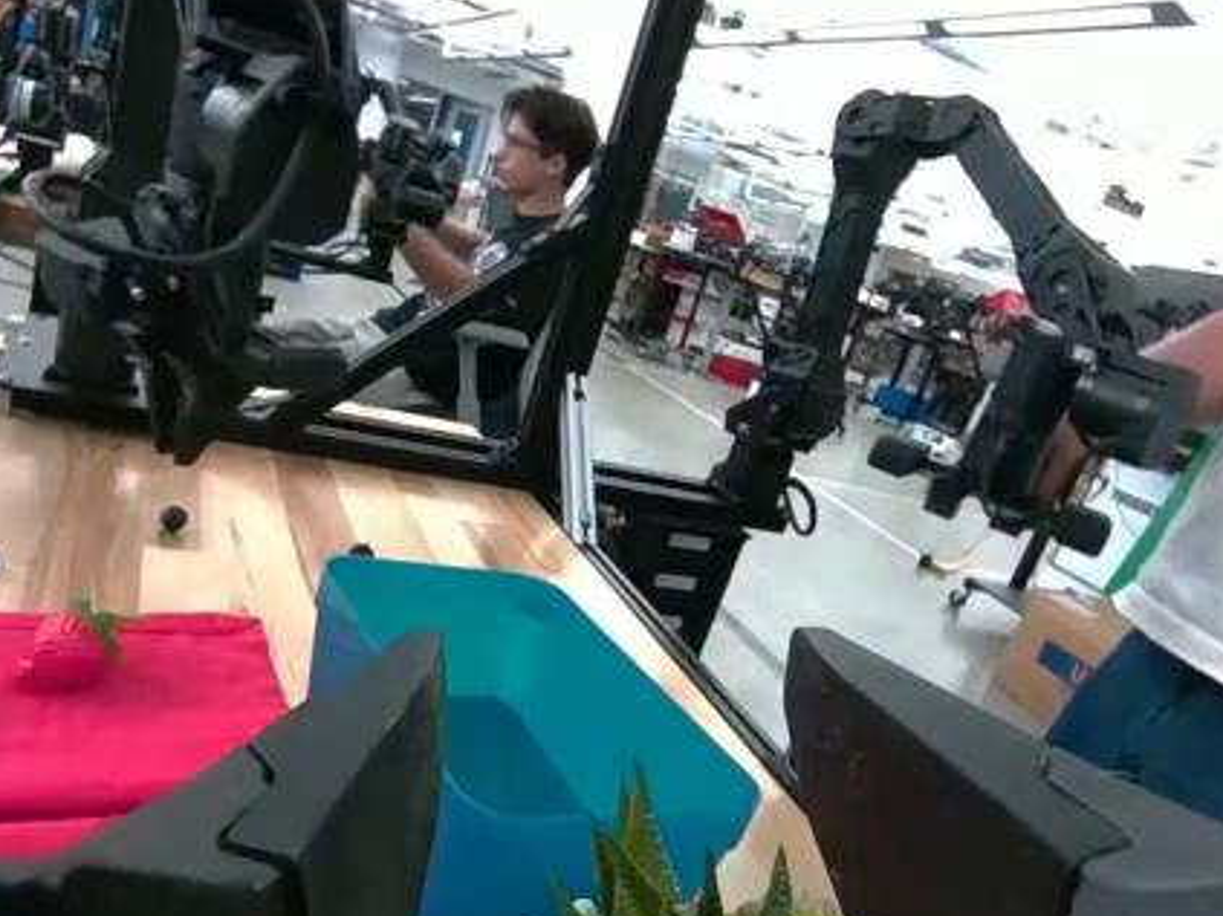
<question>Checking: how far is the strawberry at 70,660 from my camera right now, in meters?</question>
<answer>0.388 m.</answer>
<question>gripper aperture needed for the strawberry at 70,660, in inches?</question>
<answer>1.3 in.</answer>
